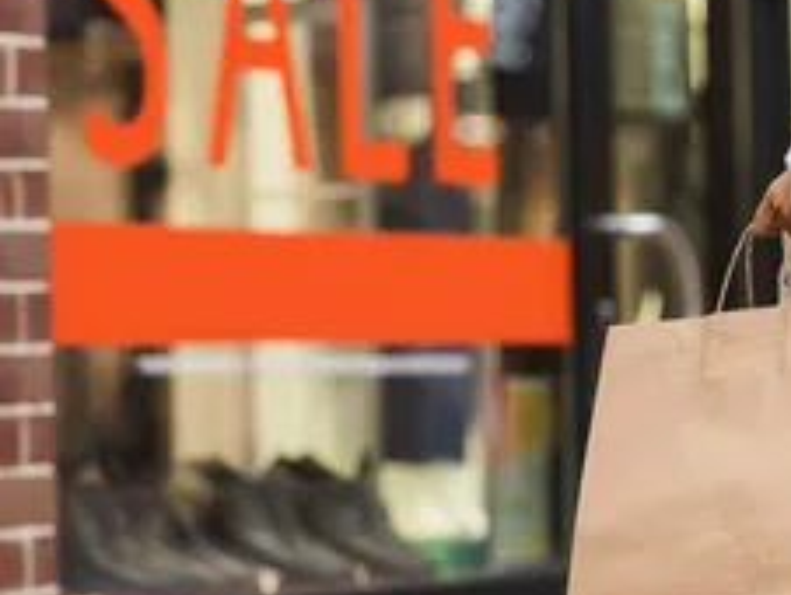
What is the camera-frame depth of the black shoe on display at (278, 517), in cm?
1253.1
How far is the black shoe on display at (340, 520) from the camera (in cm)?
1292.1
